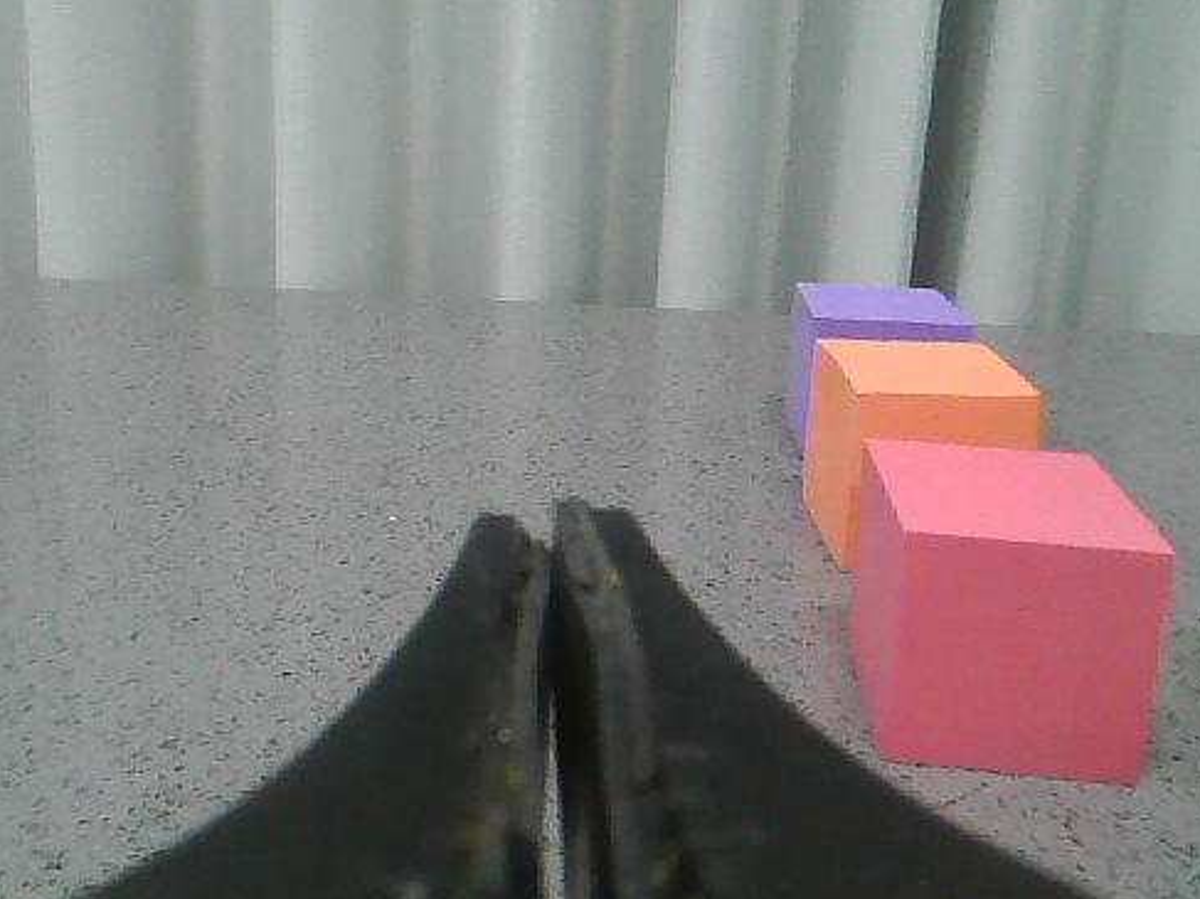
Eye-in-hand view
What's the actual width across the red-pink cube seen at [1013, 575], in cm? The width across the red-pink cube seen at [1013, 575] works out to 7.3 cm.
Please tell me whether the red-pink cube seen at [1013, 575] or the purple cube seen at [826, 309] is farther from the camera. Between the red-pink cube seen at [1013, 575] and the purple cube seen at [826, 309], the one lying at greater depth is the purple cube.
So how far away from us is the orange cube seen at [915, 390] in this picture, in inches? In camera coordinates, the orange cube seen at [915, 390] has a depth of 14.7 in.
